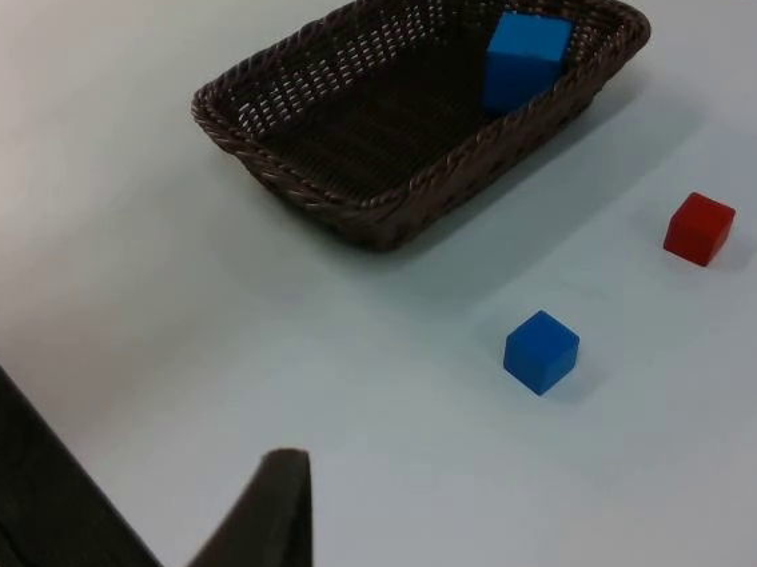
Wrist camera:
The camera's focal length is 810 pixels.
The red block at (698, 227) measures 4 cm across.
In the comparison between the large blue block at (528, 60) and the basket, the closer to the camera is the basket.
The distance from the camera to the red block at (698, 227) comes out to 52 cm.
